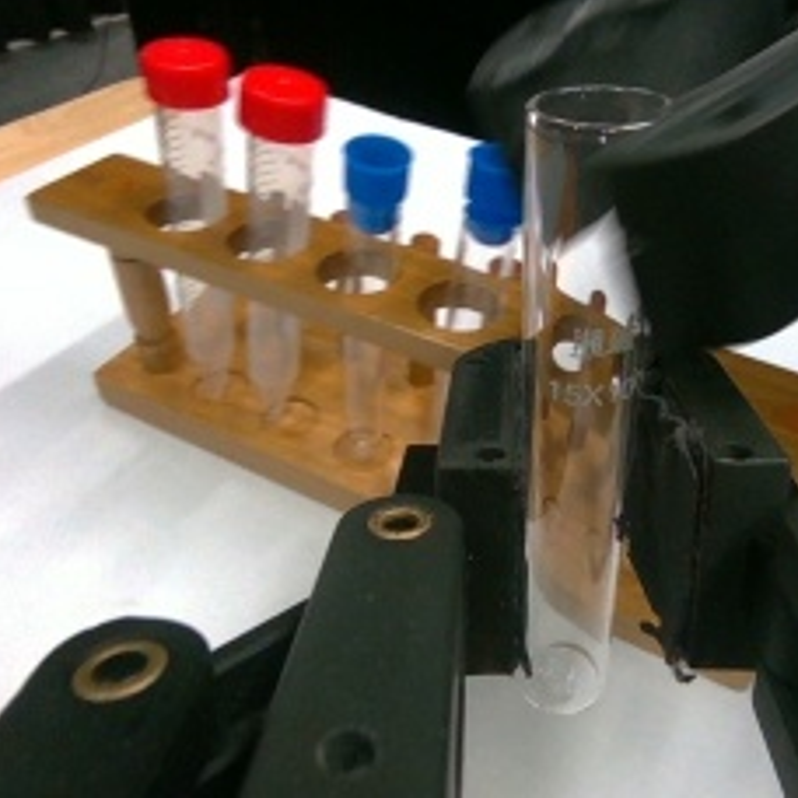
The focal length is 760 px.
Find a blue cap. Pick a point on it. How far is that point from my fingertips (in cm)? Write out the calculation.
Where the fingertips would meet: at (572, 430), depth ≈ 11.4 cm
Blue cap: at (376, 155), depth ≈ 18.0 cm
Ahead = object depth - fingertip depth = 18.0 - 11.4 = 6.6 cm
Right of the fingertips ≈ -4.1 cm
Down from the fingertips ≈ -6.1 cm
Straight-line distance = √(ahead² + right² + down²) = √(6.6² + (-4.1)² + (-6.1)²) = 9.9 cm
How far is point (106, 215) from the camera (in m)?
0.22
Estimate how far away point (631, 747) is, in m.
0.20
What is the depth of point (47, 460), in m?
0.26
